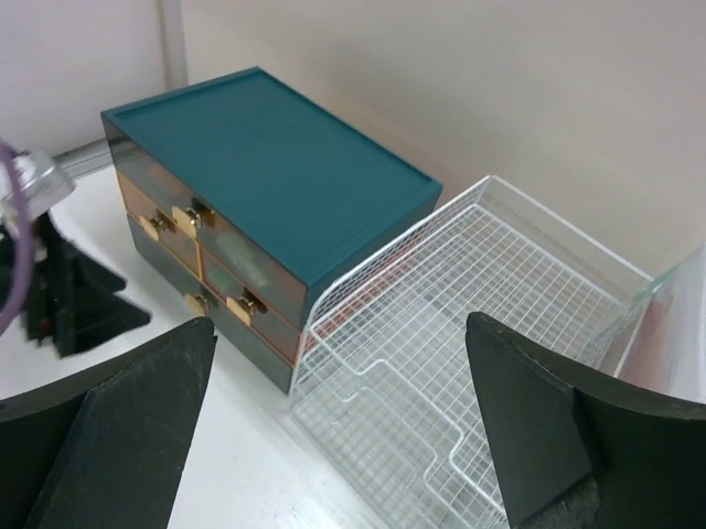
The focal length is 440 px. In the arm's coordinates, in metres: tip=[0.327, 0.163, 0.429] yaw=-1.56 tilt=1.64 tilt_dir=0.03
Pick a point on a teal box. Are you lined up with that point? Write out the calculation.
Teal box: pixel (280, 192)
Spot straight below the gripper: (288, 491)
Offset right in the picture ≈ -0.039 m
Offset up in the picture ≈ 0.281 m
Picture right, in the arm's axes = (cos(yaw), sin(yaw)) = (cos(-1.56), sin(-1.56)) = (0.011, -1.000)
Picture up, in the arm's axes = (-sin(yaw), cos(yaw)) = (1.000, 0.011)
Move = offset right * picture right + offset up * picture up = -0.039 * (0.011, -1.000) + 0.281 * (1.000, 0.011) = (0.281, 0.042) m
Goal = tip + move = (0.327, 0.163) + (0.281, 0.042) = (0.608, 0.205) m
Length of the move = sqrt(0.281^2 + 0.042^2) = 0.284 m
Lined up (within 0.02 m)? 0.284 >= 0.02, so no
